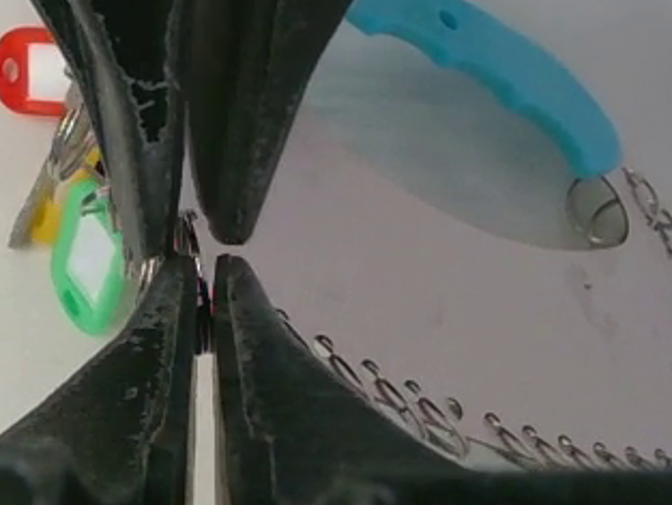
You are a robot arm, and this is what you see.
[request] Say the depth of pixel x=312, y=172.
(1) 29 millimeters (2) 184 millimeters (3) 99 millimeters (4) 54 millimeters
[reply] (2)
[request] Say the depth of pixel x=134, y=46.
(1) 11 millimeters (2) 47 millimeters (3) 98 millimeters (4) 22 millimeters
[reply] (3)
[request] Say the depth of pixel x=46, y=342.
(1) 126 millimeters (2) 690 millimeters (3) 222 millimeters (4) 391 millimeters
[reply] (3)
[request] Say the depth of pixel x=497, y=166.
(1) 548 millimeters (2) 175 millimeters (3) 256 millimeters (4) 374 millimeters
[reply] (3)
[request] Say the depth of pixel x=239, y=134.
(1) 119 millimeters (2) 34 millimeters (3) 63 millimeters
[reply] (1)
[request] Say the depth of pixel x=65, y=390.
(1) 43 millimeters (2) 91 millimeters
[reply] (2)
